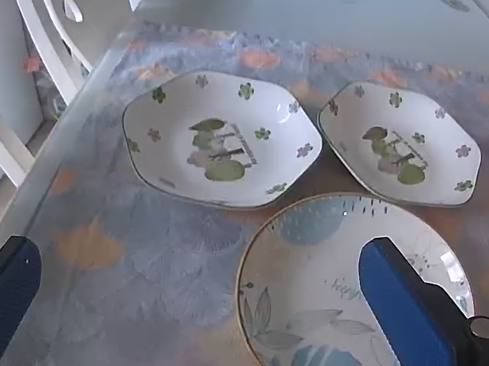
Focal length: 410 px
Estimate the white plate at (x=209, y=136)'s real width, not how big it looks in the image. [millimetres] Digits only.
204
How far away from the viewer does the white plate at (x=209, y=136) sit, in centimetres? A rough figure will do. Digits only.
44
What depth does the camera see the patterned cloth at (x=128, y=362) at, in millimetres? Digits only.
261
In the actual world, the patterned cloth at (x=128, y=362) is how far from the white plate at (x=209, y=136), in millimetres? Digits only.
253
